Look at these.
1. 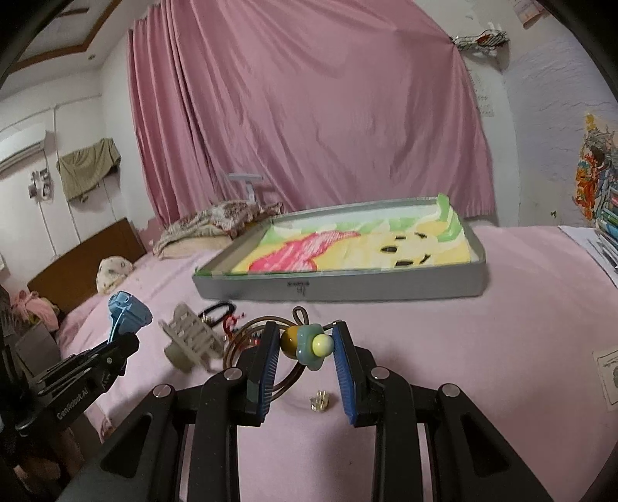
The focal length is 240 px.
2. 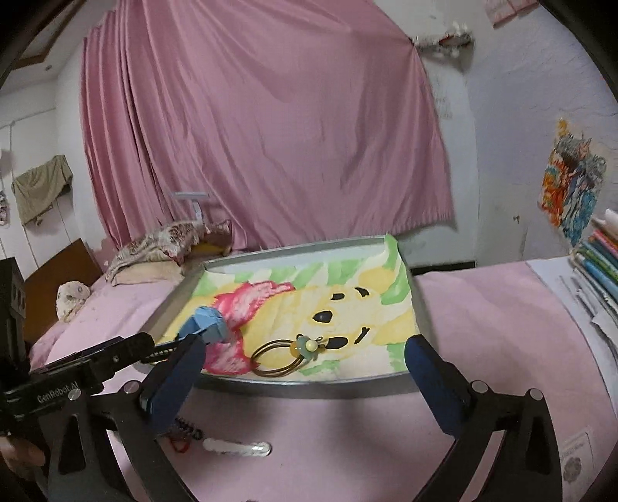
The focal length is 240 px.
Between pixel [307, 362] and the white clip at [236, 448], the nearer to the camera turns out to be the white clip at [236, 448].
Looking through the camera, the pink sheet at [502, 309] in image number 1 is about 6.0 in away.
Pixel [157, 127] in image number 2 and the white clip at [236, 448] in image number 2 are 63.2 in apart.
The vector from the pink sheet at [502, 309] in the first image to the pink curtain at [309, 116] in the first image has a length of 50.6 in.
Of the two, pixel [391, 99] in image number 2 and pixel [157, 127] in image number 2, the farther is pixel [157, 127] in image number 2.
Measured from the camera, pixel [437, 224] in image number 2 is 45.0 in away.
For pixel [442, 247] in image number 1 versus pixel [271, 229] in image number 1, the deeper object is pixel [271, 229] in image number 1.
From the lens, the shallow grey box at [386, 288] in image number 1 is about 8.1 in away.
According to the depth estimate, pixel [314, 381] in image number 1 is 6.3 in from the camera.
